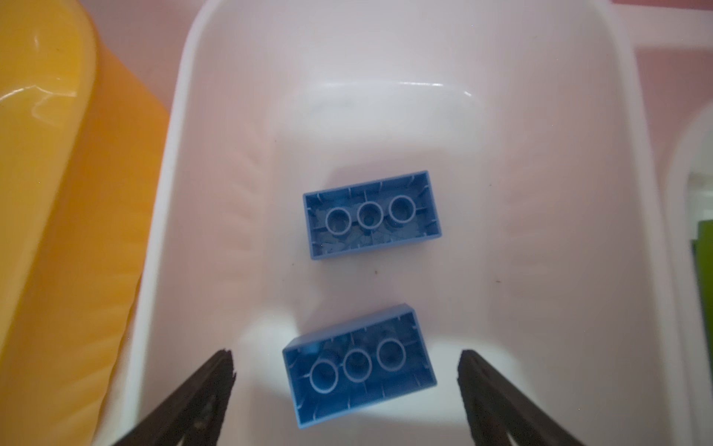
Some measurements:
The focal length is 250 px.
How far left or right of the fingertips is the blue studded plastic brick near column 360, row 363? [cm] Digits only. Use signs: + is left. Answer: -0.9
Which way is the white container near column 328, row 93 from the fingertips, left or right, and how far? [cm] Digits only. Use signs: + is left. Answer: 0.7
What's the approach distance from the fingertips to the white container near column 328, row 93? [cm] Digits only. Answer: 11.0
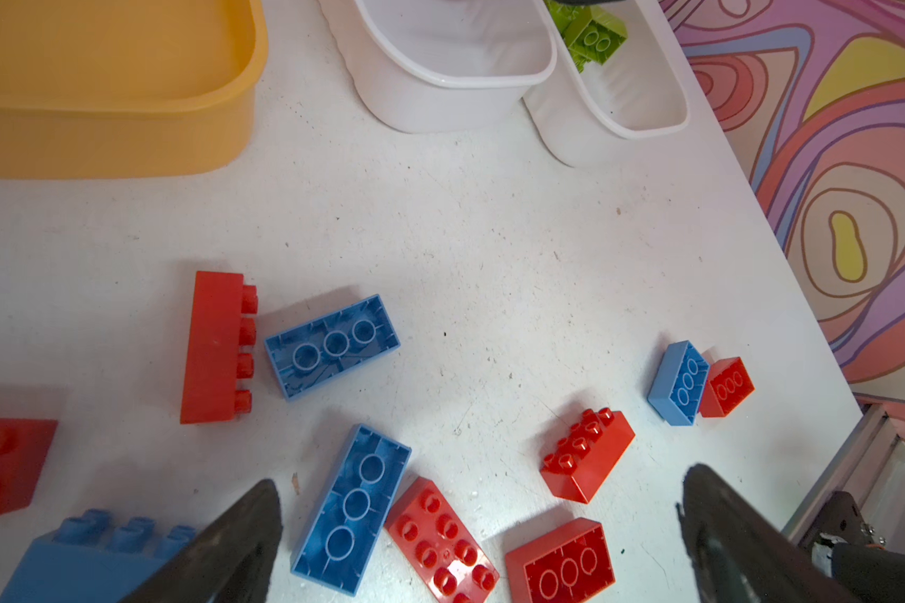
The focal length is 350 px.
How far left or right of the fingertips is the blue brick near column 679, row 383? [cm] Digits only. Positive means left. Answer: -19.5
Which way is the blue lego near column 331, row 554 from the fingertips, left or right, and how far? [cm] Digits only. Positive means left. Answer: 5.5
What's the approach distance from the fingertips to the red lego near column 454, row 567? [cm] Digits only. Answer: 4.6
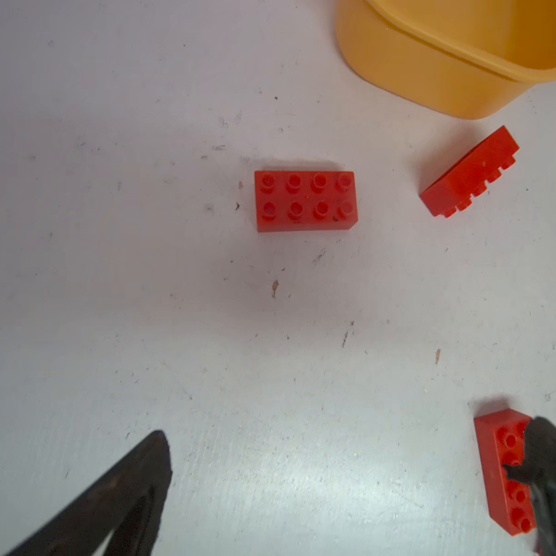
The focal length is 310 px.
How far left or right of the fingertips is the yellow-orange container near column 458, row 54? [cm] Digits only. Positive means left. Answer: -8.1
Which way is the studs-up red brick near column 498, row 427 from the fingertips, left or right, and how far? [cm] Digits only. Use signs: + is left. Answer: -12.0
What's the approach distance from the fingertips to the studs-up red brick near column 498, row 427? [cm] Digits only. Answer: 7.8
